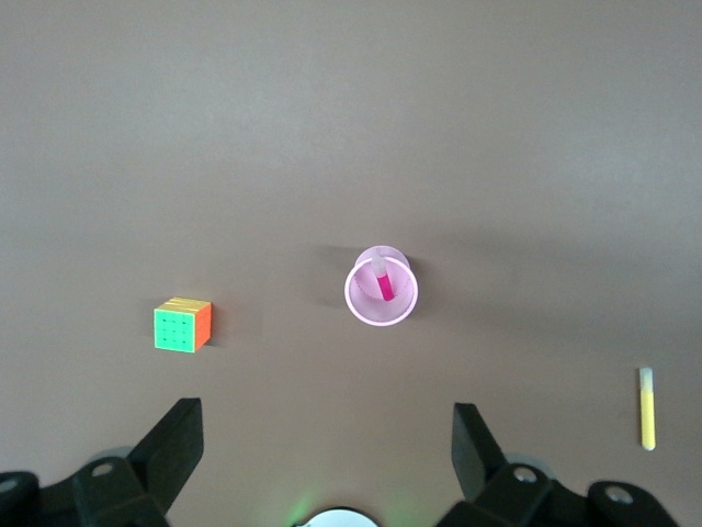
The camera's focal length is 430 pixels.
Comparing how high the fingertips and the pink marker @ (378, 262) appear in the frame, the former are lower.
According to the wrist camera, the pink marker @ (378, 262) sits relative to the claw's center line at 1.5 inches up.
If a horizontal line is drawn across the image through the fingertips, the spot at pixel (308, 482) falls below it.
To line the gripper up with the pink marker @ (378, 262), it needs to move 1.6 inches to the right.
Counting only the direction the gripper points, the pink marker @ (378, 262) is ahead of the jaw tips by 14.0 inches.
